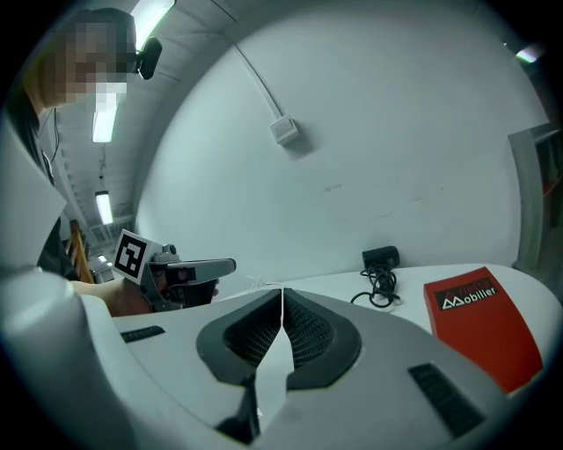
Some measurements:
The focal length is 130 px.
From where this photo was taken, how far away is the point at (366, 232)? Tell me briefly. Roughly 41.8 centimeters from the viewpoint.
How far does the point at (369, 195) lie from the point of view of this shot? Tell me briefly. Around 38.9 centimeters.
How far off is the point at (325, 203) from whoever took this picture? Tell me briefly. About 45.5 centimeters.
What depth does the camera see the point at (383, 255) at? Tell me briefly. Looks like 35.5 centimeters.
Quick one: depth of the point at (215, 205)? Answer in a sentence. The camera is 67.3 centimeters from the point at (215, 205).
